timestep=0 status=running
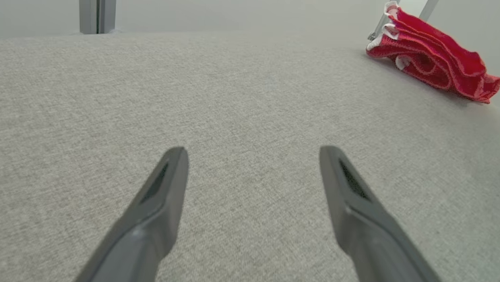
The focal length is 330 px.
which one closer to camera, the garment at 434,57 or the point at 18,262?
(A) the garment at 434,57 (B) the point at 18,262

B

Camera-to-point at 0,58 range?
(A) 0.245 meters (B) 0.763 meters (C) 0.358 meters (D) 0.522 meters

A

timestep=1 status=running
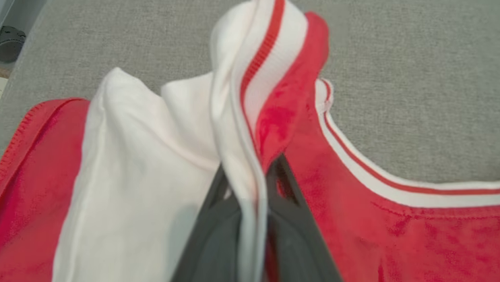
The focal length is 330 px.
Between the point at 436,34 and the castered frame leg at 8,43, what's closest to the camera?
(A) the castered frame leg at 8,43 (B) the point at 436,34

B

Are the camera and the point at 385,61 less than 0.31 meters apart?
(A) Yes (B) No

A

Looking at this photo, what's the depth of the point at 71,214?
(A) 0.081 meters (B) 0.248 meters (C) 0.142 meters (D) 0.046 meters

C

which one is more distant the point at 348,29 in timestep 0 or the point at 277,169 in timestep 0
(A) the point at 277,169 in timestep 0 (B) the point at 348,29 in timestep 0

B

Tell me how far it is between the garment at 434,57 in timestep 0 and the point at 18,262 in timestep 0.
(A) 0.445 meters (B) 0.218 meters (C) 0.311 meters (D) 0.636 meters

A

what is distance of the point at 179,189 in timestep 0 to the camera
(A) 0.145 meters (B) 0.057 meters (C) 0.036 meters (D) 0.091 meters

D

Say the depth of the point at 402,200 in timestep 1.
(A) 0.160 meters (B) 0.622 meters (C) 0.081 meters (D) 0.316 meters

A

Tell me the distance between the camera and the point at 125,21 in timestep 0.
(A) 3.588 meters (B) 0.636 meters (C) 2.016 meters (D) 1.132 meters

B

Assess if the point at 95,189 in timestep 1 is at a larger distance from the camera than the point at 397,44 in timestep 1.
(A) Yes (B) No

B

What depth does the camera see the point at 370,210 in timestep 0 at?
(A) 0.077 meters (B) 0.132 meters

A

